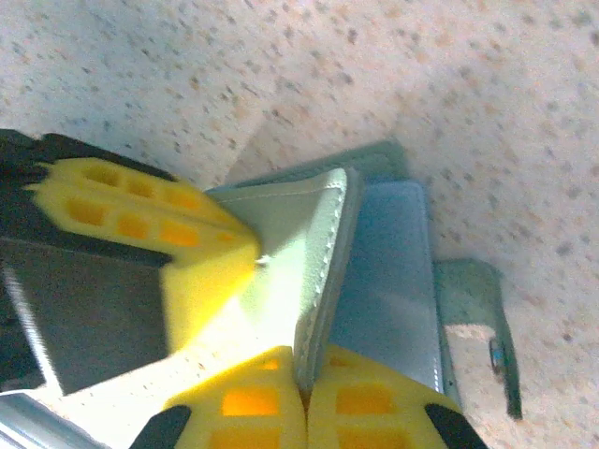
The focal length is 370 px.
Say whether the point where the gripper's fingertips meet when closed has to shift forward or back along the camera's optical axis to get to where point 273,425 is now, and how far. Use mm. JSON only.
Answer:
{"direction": "back", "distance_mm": 35}

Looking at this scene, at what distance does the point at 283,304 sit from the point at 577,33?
0.111 m

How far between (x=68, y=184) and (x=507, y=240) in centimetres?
12.2

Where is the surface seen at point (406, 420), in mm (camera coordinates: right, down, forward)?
(17, 31, 58)

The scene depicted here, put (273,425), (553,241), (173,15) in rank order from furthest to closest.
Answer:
1. (173,15)
2. (553,241)
3. (273,425)

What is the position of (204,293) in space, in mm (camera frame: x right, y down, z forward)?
(-27, 18, 104)

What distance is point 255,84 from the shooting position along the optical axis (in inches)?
4.75

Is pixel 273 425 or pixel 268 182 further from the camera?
pixel 268 182

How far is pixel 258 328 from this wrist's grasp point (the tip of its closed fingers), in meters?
0.053

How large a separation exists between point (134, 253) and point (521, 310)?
0.111 metres

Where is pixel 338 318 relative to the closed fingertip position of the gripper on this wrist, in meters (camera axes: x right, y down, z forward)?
(0.012, -0.003, 0.035)

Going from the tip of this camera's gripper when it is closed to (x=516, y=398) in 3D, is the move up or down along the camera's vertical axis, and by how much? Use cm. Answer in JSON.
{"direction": "down", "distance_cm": 2.1}

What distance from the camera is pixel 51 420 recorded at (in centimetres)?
23.8

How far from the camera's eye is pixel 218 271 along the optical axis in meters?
0.106

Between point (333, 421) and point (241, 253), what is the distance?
2.53 inches

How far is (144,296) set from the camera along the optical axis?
0.091 meters

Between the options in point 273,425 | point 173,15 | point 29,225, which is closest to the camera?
point 273,425

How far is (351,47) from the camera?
0.107 m

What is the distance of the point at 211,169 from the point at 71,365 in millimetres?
76

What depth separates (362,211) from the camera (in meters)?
0.116

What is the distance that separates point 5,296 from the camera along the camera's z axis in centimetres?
8.3

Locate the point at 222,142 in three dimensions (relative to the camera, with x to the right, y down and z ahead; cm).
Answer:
(-2.8, -3.1, 13.1)

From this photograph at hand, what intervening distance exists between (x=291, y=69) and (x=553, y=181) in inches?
3.24

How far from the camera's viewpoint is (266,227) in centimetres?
12.1

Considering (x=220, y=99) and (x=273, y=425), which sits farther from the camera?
(x=220, y=99)

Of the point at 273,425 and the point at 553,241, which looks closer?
the point at 273,425

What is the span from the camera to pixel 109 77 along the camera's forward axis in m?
0.141
